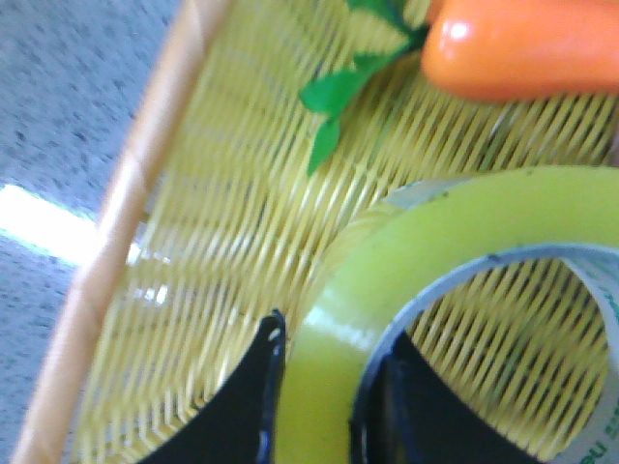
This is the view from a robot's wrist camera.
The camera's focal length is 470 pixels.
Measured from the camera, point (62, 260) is 21.4 centimetres away.
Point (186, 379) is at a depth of 19.5 centimetres.
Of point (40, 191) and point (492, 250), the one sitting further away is point (40, 191).
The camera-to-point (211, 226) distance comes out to 17.7 centimetres.
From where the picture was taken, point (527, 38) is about 16.3 centimetres away.
